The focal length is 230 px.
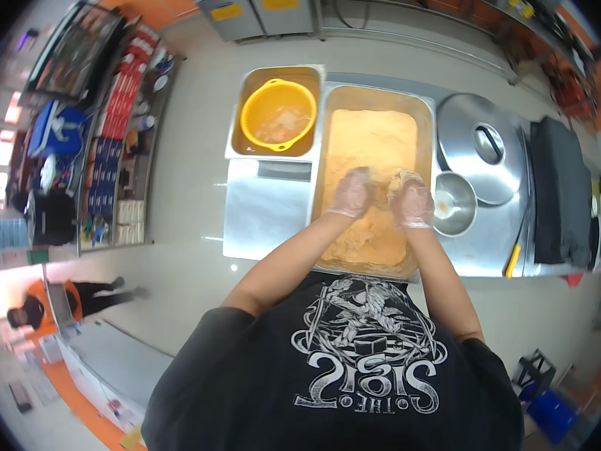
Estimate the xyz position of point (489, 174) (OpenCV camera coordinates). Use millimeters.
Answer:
(673, -186, 602)

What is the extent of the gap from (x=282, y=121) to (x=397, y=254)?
1.762 feet

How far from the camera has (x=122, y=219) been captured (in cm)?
145.0

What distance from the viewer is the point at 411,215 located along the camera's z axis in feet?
1.39

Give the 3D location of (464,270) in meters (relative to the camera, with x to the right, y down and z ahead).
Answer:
(0.577, 0.154, 0.646)

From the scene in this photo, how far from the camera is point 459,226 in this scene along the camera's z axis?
1.971 ft

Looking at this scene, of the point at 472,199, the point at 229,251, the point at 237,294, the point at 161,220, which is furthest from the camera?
the point at 161,220

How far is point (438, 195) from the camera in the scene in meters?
0.66

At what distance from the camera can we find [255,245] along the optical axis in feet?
2.47

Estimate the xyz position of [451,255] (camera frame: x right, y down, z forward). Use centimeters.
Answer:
(51.9, 10.0, 66.2)

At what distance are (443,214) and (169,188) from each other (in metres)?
2.00

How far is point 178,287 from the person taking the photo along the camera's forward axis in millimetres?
1887

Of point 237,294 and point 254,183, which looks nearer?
point 237,294

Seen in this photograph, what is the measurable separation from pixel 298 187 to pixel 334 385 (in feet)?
2.07

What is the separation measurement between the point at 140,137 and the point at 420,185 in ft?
7.35

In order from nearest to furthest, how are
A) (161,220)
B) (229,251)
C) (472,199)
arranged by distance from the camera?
(472,199) → (229,251) → (161,220)

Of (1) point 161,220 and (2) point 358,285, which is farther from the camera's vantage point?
(1) point 161,220

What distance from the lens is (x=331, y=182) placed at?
689 mm

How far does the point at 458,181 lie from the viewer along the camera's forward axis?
60.2 cm

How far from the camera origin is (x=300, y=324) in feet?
0.94

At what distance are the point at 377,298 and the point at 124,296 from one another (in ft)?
8.82

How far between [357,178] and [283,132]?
304mm

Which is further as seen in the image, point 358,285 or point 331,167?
point 331,167
